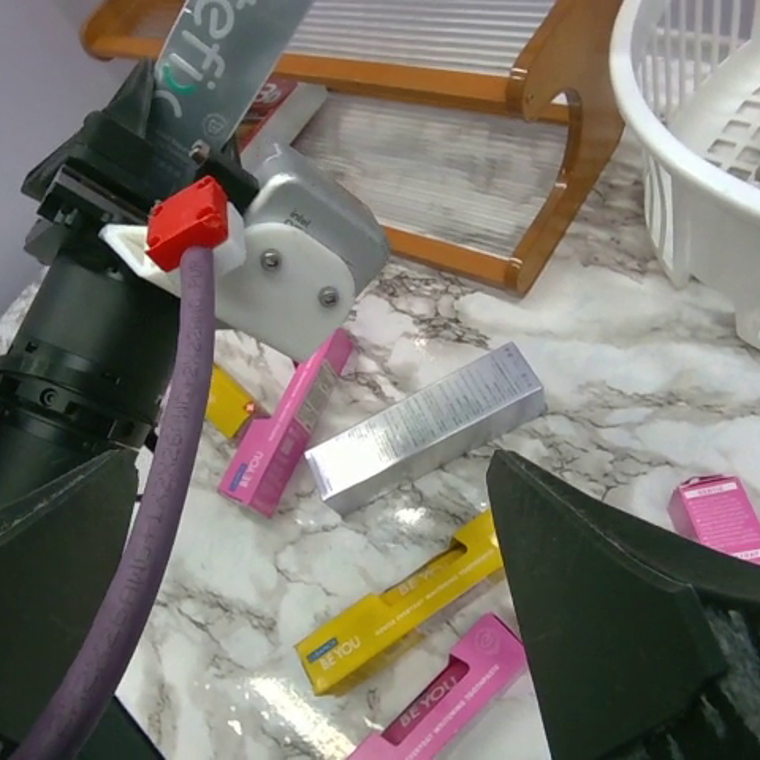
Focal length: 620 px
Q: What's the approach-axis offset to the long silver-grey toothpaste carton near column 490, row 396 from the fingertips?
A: ~183 millimeters
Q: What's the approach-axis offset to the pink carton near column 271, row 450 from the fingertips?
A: ~182 millimeters
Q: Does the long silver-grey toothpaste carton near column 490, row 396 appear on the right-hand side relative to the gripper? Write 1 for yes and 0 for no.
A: 1
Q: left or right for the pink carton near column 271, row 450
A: left
